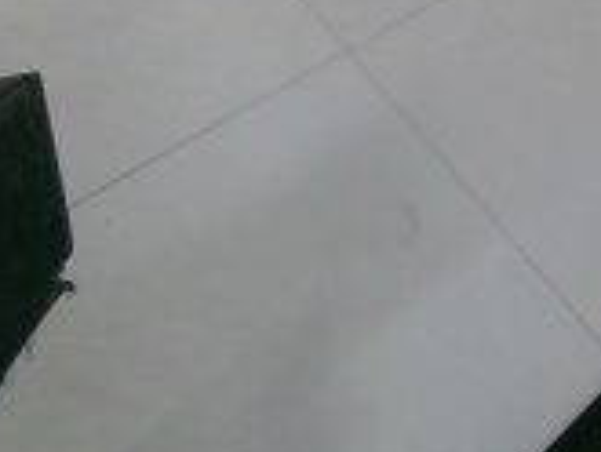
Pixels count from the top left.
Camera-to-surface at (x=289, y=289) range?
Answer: Maybe 7.2 inches.
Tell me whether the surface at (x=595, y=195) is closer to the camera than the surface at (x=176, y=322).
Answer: No.
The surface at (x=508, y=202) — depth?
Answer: I'd estimate 8.0 inches.
